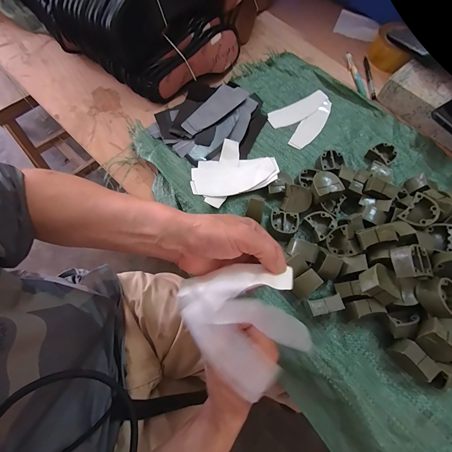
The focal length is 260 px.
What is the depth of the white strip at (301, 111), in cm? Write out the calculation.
Edge pixels: (270, 123), (327, 96)
Real size ≈ 12.8 cm
Apparent size = √((327 − 270)² + (123 − 96)²) = 63 px
Distance from the camera = focal length × real size ÷ apparent size = 260 × 12.8 ÷ 63 = 52.8 cm
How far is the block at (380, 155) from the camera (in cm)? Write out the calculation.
Edge pixels: (368, 150), (395, 157)
Real size ≈ 5.1 cm
Apparent size = √((395 − 368)² + (157 − 150)²) = 28 px
Distance from the camera = focal length × real size ÷ apparent size = 260 × 5.1 ÷ 28 = 47.4 cm
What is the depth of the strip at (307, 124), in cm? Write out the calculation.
Edge pixels: (289, 145), (331, 103)
Real size ≈ 11.6 cm
Apparent size = √((331 − 289)² + (145 − 103)²) = 59 px
Distance from the camera = focal length × real size ÷ apparent size = 260 × 11.6 ÷ 59 = 51.1 cm
